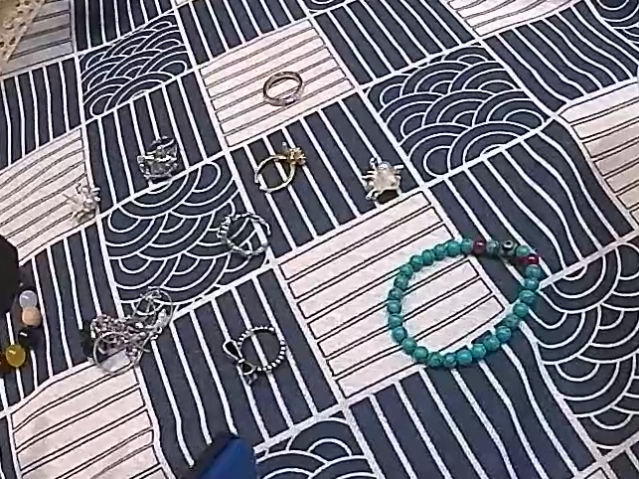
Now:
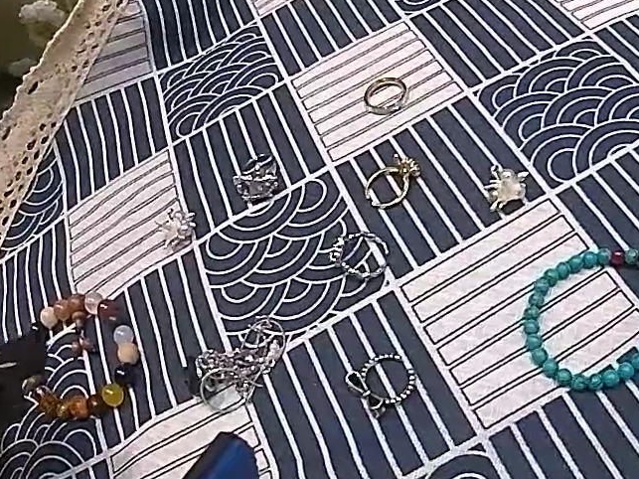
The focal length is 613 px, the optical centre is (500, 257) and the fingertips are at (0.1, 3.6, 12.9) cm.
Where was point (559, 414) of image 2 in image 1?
[415, 388]
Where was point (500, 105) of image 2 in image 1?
[386, 103]
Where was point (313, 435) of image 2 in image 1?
[192, 398]
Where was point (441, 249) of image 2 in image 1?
[319, 233]
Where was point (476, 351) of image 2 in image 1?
[342, 327]
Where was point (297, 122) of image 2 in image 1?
[200, 109]
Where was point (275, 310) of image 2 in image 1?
[166, 282]
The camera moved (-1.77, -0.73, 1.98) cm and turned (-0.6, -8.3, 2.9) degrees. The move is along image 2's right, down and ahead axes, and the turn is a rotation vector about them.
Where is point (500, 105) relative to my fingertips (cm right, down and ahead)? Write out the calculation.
In image 1: (386, 103)
Lens distortion: too large to triangulate
Depth by eye ~ 29.0 cm
Right of the camera ~ 0.0 cm
Down from the camera ~ -7.4 cm
From the fingertips = (right, down, depth) - fingertips = (0.0, -7.4, 29.0) - (0.1, 3.6, 12.9) = (-0.1, -11.0, 16.1) cm
Between the fingers? no
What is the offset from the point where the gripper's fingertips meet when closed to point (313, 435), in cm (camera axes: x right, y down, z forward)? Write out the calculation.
In image 1: (192, 398)
Lens distortion: too large to triangulate
Depth by eye ~ 21.8 cm
Right of the camera ~ -7.1 cm
Down from the camera ~ 6.7 cm
From the fingertips = (right, down, depth) - fingertips = (-7.1, 6.7, 21.8) - (0.1, 3.6, 12.9) = (-7.2, 3.1, 8.9) cm
Between the fingers? no
